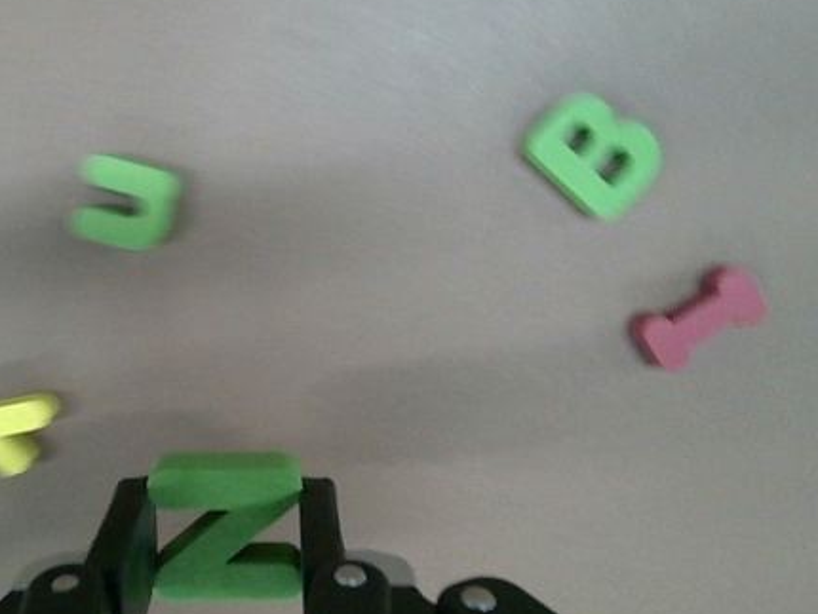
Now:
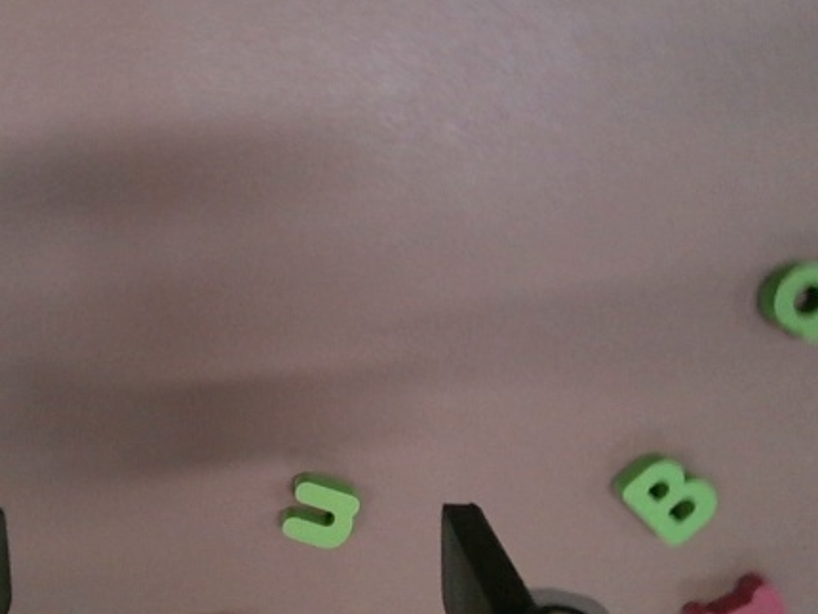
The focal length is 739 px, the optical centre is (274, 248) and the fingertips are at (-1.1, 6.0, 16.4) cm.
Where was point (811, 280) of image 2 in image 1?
out of view
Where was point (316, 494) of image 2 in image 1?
[118, 173]
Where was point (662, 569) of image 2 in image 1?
[597, 261]
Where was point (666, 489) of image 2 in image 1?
[591, 137]
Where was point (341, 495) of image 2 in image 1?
[154, 172]
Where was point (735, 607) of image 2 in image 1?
[697, 310]
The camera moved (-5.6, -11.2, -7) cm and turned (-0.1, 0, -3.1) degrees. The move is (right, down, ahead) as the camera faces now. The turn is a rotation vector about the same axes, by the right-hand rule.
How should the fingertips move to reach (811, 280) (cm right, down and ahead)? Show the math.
Same point in image 1: out of view, so can't triangulate
Estimated depth ≈ 24.7 cm
Right of the camera ≈ 18.2 cm
Down from the camera ≈ 1.1 cm
From the fingertips = (right, down, depth) - fingertips = (18.2, 1.1, 24.7) - (-1.1, 6.0, 16.4) = (19.3, -4.9, 8.3) cm
Between the fingers? no
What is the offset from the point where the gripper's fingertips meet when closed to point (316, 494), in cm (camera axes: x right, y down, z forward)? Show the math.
Same point in image 1: (118, 173)
Lens distortion: small
With the camera's turn undone = (118, 173) rotated by (0.1, 0, 3.1) degrees = (122, 163)
Shift in y = 163 - 494 = -331 px
Pixels from centre = 163 - 248 = -85 px
Depth = (focal length · move down - pixels from centre · move ahead) / shift = (739 · (-11.2) - (-85) · (-7)) / (-331) = (-8276.8 - 595) / (-331) = -8871.8 / (-331) = 26.8 cm
Right of the camera = (x - centre x) · depth / focal length = (316 - 274) · 26.8 / 739 = 1.5 cm
Down from the camera = (y - centre y) · depth / focal length = (494 - 248) · 26.8 / 739 = 8.9 cm
From the fingertips = (right, down, depth) - fingertips = (1.5, 8.9, 26.8) - (-1.1, 6.0, 16.4) = (2.6, 2.9, 10.4) cm
Between the fingers? no
